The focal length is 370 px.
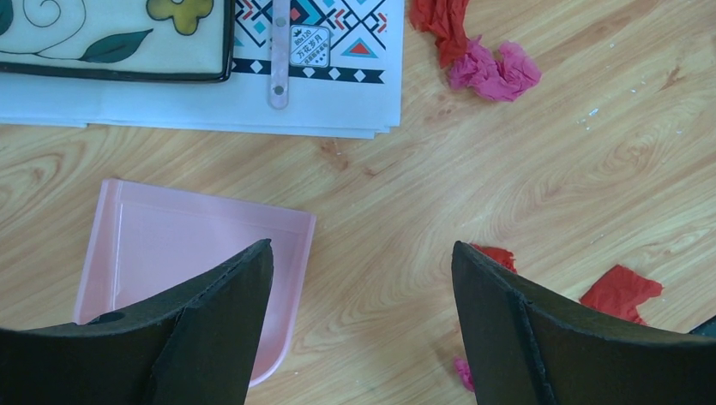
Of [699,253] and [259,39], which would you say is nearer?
[259,39]

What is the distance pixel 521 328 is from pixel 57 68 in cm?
28.7

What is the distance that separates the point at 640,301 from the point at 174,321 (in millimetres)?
354

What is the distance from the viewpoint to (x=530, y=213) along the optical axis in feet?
0.950

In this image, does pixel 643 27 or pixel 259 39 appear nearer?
pixel 259 39

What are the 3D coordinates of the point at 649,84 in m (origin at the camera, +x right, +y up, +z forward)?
(0.235, 0.095, 0.291)

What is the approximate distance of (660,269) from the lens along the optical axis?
0.997 ft

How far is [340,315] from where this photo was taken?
0.281 meters

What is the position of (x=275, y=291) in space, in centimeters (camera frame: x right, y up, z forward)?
(-6.1, -6.6, 27.5)

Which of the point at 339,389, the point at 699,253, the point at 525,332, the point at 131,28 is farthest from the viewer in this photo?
the point at 699,253

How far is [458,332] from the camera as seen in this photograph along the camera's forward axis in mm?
291

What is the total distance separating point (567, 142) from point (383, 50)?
16.0cm

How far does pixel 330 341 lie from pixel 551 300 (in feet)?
0.723

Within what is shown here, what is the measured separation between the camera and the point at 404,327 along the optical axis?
0.287m

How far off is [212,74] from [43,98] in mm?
111

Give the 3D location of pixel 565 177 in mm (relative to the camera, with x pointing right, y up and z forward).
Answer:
(165, 20, 290)

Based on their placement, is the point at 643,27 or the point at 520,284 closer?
the point at 520,284

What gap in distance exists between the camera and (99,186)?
0.848ft

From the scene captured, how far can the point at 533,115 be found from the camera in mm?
284

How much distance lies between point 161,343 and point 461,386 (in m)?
0.284

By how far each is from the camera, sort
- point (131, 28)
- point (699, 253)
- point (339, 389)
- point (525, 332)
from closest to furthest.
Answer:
point (525, 332), point (131, 28), point (339, 389), point (699, 253)

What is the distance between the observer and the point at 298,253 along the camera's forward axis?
275 millimetres

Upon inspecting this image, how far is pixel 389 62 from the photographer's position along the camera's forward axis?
26.9cm
